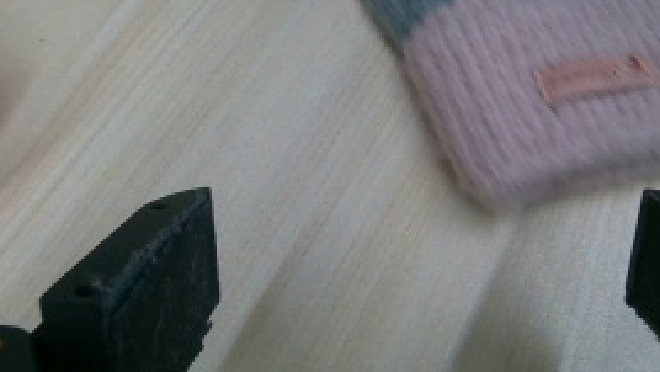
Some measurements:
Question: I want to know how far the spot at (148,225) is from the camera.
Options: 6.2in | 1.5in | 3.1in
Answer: 3.1in

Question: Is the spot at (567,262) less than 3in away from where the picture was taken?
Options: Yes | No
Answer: No

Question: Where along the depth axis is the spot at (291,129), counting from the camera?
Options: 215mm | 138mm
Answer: 138mm

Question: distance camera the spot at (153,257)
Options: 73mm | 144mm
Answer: 73mm

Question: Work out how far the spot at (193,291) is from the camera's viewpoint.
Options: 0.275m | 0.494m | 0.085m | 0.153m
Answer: 0.085m

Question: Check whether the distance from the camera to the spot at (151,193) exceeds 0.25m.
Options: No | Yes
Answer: No

